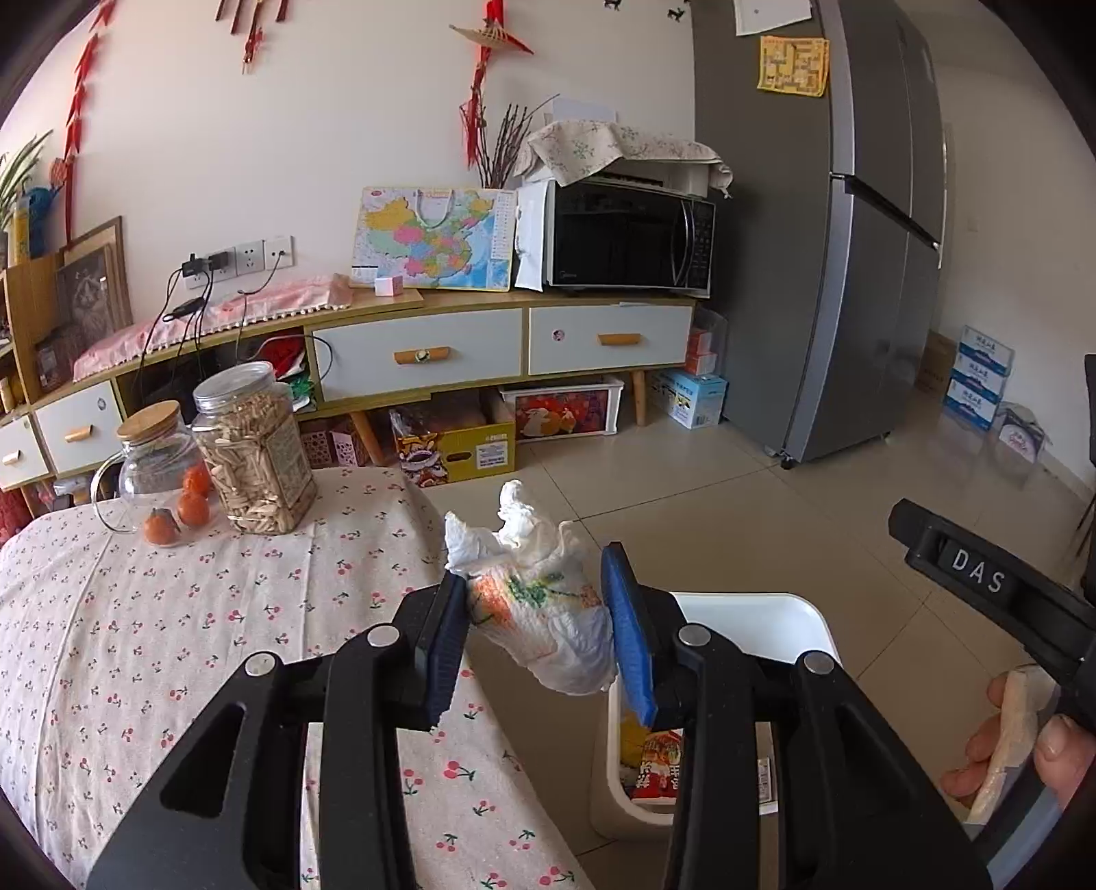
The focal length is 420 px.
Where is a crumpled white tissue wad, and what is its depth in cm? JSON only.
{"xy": [540, 602], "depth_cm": 9.1}
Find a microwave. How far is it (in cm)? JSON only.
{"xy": [622, 237], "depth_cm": 85.4}
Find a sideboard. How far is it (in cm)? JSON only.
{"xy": [479, 344], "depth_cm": 91.4}
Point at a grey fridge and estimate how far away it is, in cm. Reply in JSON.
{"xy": [823, 240], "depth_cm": 75.6}
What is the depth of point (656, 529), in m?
0.84
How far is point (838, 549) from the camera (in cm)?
76.2
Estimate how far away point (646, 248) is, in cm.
89.1
